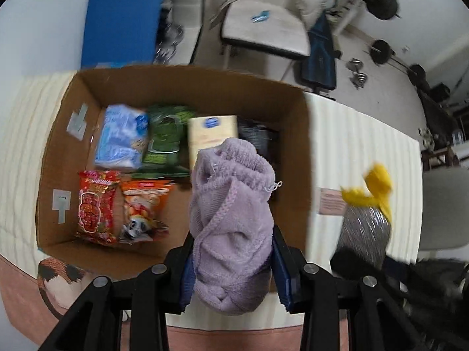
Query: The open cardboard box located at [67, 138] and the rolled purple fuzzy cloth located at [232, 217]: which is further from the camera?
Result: The open cardboard box.
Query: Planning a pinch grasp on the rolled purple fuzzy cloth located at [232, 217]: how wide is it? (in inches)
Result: 1.7 inches.
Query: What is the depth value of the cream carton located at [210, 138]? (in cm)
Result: 27.5 centimeters.
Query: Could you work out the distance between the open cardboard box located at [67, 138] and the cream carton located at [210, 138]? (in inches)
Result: 8.3 inches.
